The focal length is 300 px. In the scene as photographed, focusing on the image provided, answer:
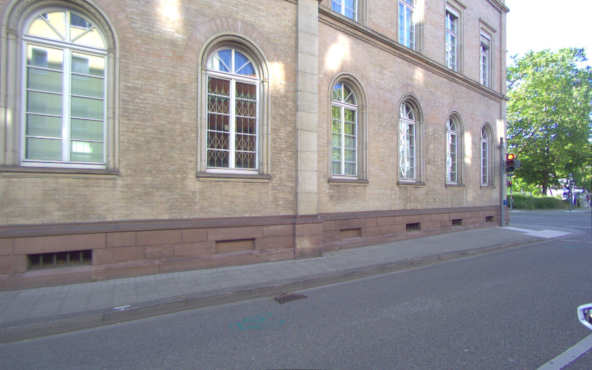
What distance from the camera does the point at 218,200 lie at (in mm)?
6140

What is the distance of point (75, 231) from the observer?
4945 millimetres

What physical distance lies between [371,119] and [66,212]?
24.8ft

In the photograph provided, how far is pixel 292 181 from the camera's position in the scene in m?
6.95

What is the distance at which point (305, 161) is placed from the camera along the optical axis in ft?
23.1

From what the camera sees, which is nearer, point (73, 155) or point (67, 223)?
point (67, 223)

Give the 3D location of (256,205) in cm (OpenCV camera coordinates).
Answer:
(-89, 39, 653)

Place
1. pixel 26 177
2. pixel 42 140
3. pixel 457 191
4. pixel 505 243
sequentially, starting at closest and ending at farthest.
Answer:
1. pixel 26 177
2. pixel 42 140
3. pixel 505 243
4. pixel 457 191

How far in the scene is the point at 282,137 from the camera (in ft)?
22.5

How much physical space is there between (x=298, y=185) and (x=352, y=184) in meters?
2.20

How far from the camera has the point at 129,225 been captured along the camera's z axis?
5354mm

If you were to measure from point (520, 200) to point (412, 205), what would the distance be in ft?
91.8

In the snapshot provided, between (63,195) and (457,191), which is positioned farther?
(457,191)

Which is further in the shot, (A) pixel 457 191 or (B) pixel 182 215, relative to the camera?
(A) pixel 457 191

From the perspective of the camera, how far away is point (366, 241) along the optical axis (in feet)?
28.1

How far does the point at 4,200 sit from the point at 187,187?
2.65 meters

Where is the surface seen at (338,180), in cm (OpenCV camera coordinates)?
(108, -16, 808)

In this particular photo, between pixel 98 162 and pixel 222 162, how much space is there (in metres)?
2.51

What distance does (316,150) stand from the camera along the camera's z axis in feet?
25.1

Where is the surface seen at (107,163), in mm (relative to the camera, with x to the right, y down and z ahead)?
(-3288, -396, 5234)

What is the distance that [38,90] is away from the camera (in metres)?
5.01

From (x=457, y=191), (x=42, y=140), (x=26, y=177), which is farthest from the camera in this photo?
(x=457, y=191)

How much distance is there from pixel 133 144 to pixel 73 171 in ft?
3.26
